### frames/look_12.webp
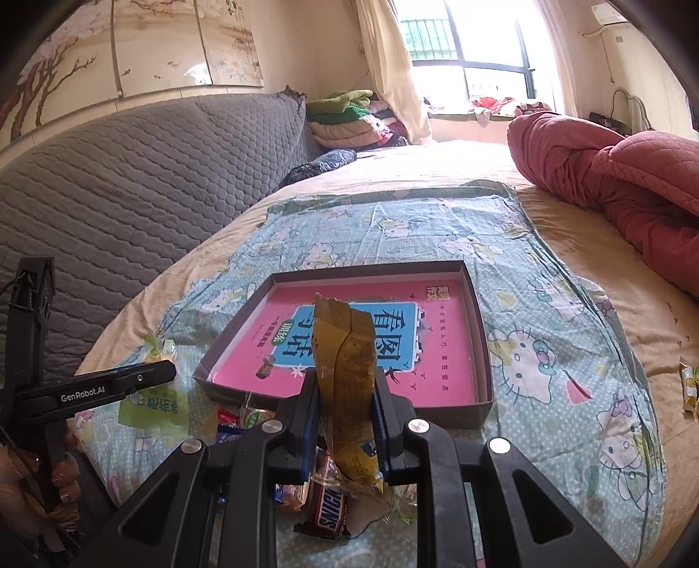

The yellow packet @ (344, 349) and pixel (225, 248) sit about 66 centimetres from each other.
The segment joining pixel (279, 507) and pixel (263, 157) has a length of 133 centimetres.
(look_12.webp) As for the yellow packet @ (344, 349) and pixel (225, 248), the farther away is pixel (225, 248).
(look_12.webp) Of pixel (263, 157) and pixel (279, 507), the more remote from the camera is pixel (263, 157).
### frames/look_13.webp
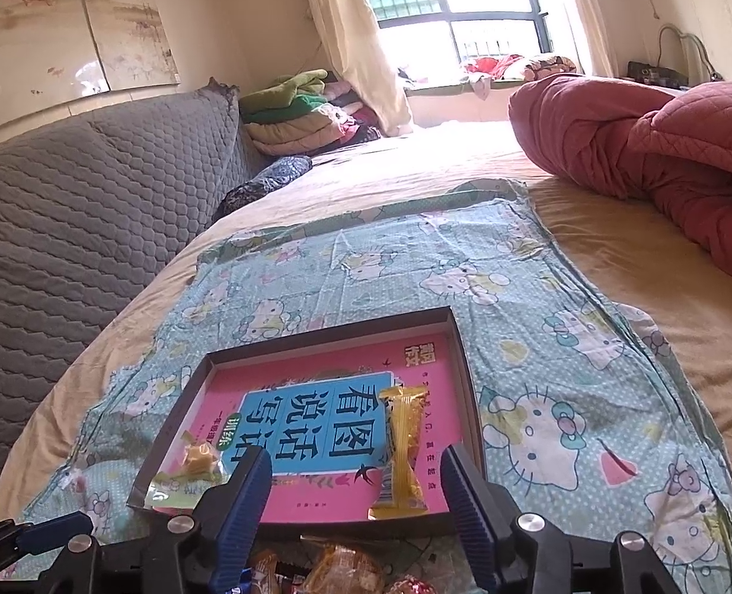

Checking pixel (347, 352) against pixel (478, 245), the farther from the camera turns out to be pixel (478, 245).
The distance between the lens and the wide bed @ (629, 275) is 39 centimetres.
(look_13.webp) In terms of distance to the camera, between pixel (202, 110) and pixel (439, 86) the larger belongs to pixel (439, 86).
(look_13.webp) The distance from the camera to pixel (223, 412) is 36 centimetres.
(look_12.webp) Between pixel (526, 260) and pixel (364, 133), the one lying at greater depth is pixel (364, 133).
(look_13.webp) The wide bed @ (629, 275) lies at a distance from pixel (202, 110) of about 166 centimetres.
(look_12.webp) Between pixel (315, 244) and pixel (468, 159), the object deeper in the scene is pixel (468, 159).
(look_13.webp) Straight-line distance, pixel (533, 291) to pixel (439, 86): 267 centimetres.
